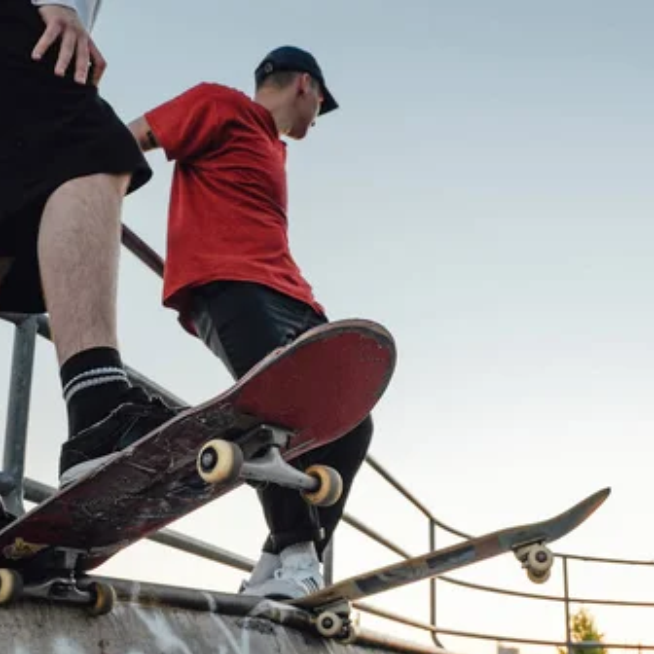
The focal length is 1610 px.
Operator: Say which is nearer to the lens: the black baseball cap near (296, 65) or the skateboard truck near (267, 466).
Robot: The skateboard truck
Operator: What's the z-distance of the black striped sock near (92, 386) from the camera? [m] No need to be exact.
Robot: 2.5 metres
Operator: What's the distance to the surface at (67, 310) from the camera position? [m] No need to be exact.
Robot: 2.5 metres
